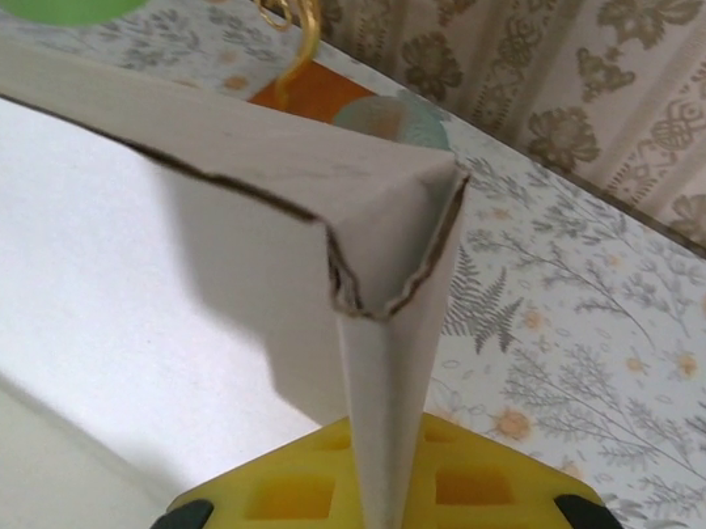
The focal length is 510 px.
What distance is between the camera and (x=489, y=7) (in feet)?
1.33

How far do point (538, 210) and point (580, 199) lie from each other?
0.146ft

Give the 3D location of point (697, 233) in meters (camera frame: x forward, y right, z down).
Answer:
(0.425, 0.298, -0.026)

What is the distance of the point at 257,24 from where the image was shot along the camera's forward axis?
524mm

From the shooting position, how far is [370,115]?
1.094 feet

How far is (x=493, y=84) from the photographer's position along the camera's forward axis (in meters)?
0.45

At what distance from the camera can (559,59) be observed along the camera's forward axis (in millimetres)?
398

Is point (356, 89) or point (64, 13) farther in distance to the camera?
point (356, 89)

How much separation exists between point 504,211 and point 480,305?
0.10 meters

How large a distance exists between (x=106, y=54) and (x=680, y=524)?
0.59 m

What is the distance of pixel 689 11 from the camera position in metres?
0.32

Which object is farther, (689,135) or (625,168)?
(625,168)

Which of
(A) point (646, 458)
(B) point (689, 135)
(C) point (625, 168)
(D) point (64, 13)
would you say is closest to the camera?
(D) point (64, 13)

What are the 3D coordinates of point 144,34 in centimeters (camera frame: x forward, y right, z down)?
(50.1, -20.5, -22.7)

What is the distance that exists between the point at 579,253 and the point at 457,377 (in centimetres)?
15.6

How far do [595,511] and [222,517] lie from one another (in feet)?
0.14

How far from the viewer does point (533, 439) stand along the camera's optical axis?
1.084ft

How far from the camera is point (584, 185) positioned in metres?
0.46

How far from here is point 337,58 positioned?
20.00 inches

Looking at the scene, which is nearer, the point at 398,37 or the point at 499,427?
the point at 499,427

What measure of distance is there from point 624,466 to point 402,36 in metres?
0.40

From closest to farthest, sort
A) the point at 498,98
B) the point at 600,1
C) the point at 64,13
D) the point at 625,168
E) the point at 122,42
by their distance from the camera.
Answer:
the point at 64,13
the point at 600,1
the point at 625,168
the point at 498,98
the point at 122,42

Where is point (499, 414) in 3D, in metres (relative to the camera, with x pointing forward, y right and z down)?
(0.337, 0.097, 0.099)
